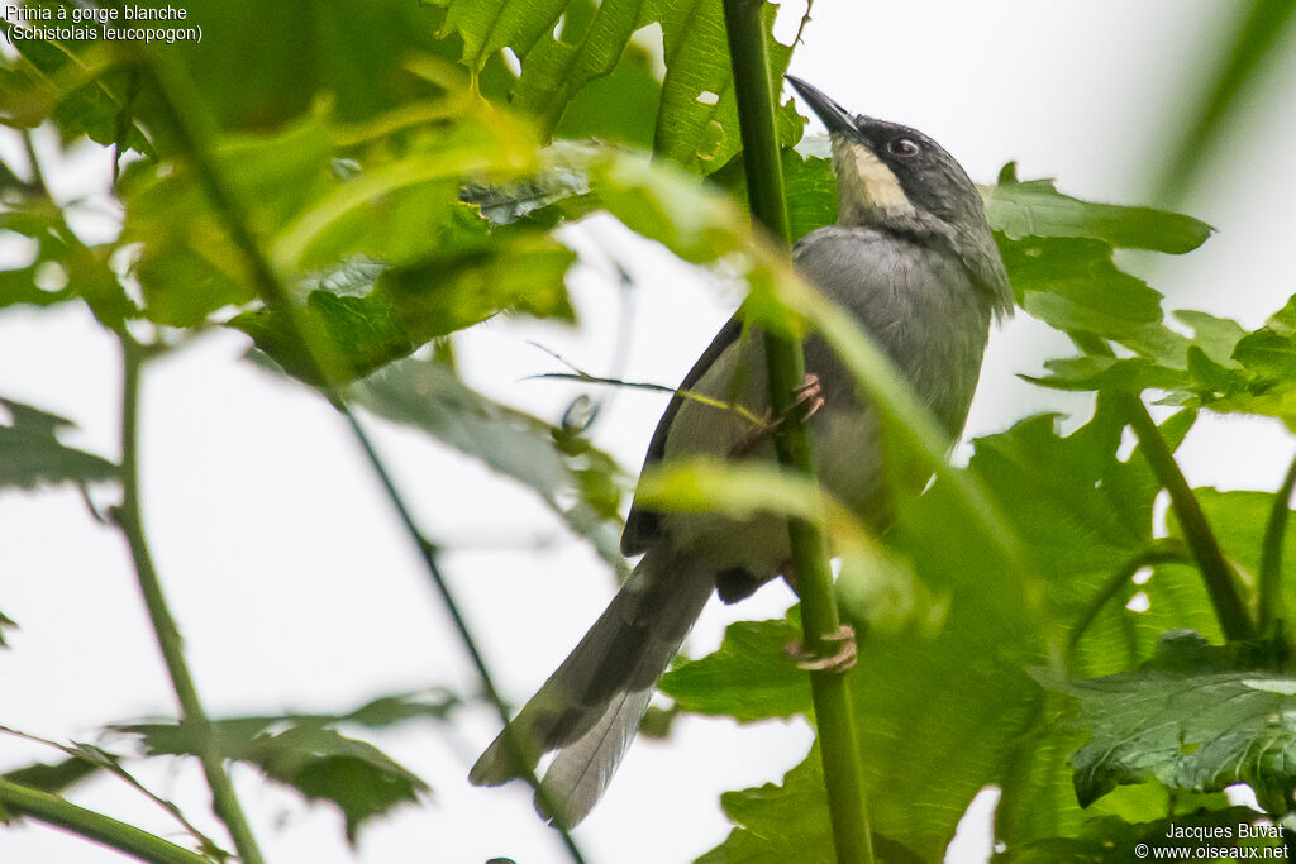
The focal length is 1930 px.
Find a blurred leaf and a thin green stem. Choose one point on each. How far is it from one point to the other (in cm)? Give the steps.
Blurred leaf: at (315, 754), depth ≈ 26.7 cm
Thin green stem: at (1182, 506), depth ≈ 36.2 cm
Difference in the image plane ≈ 15.0 cm
Depth difference = 36.2 - 26.7 = 9.5 cm
Straight-line distance = √(difference in the image plane² + depth difference²) = √(15.0² + 9.5²) = 17.8 cm
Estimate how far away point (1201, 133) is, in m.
0.185
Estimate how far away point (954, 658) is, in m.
0.378
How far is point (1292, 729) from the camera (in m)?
0.316
